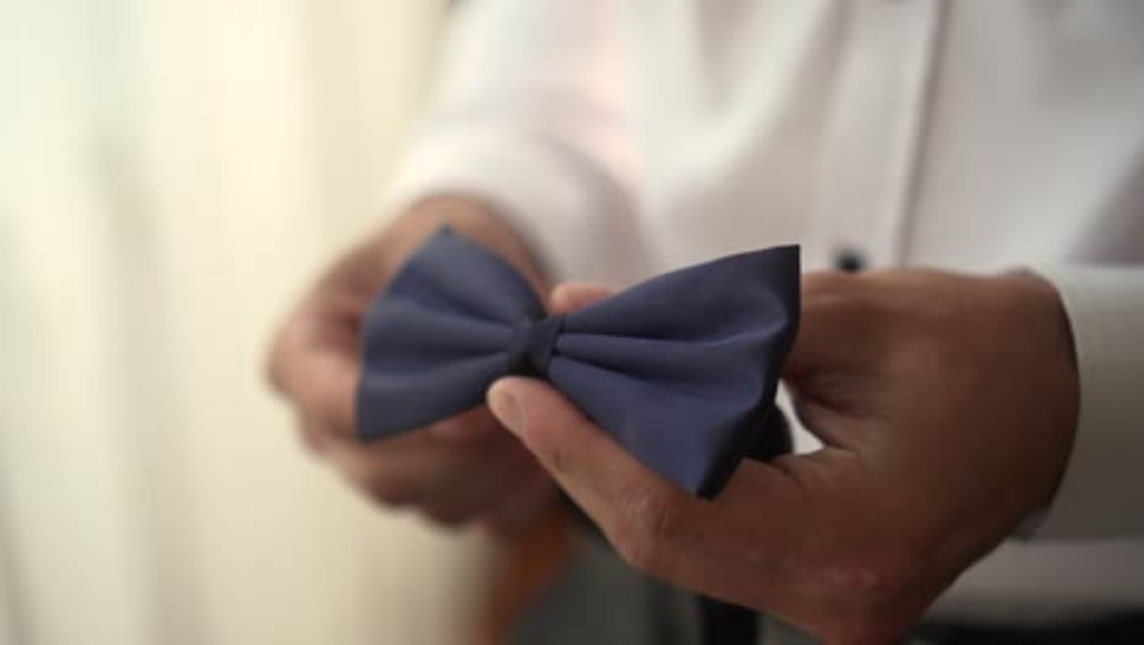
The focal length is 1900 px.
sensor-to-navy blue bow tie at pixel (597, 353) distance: 0.510 m.
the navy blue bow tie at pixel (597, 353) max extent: 0.110 m.
